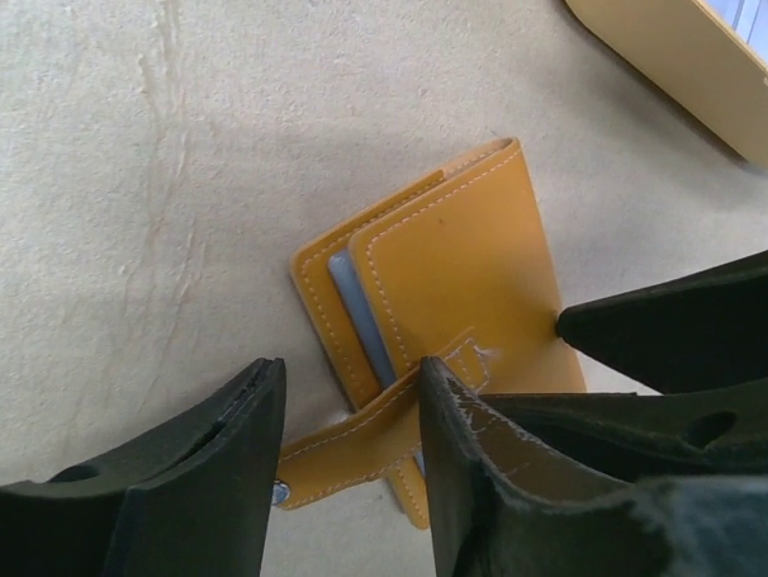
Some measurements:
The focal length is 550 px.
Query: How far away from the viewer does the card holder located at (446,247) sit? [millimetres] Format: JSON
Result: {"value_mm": 149}
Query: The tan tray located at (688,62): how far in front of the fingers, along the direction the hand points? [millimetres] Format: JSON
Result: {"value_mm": 92}
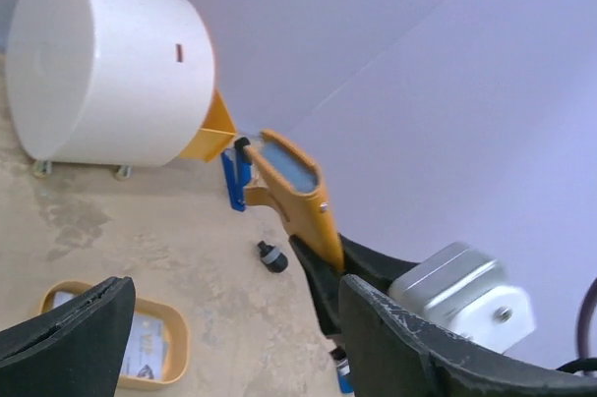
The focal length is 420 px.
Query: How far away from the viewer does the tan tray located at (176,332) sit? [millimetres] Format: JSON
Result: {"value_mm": 565}
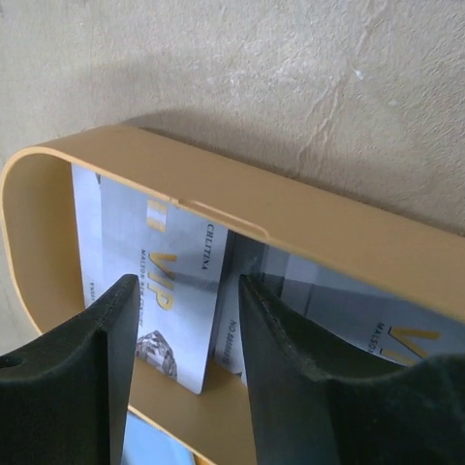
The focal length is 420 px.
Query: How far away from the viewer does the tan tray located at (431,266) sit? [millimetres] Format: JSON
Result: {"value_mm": 91}
